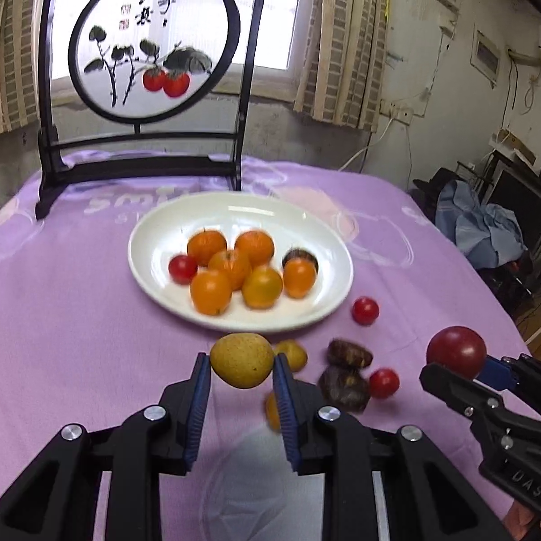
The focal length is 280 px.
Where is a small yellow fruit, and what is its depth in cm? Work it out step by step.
Position in the image: (243, 358)
Edge pixels: (210, 361), (273, 361)
Apparent size = 273 - 210 = 63 px
True size ~ 2.7 cm
Distance = focal length * true size / apparent size = 280 * 2.7 / 63 = 12.0 cm
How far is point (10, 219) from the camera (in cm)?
33.4
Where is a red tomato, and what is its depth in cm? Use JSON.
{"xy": [454, 347], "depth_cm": 11.4}
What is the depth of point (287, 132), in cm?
95.5
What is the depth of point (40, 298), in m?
0.245
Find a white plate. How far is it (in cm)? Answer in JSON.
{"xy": [161, 236], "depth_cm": 32.7}
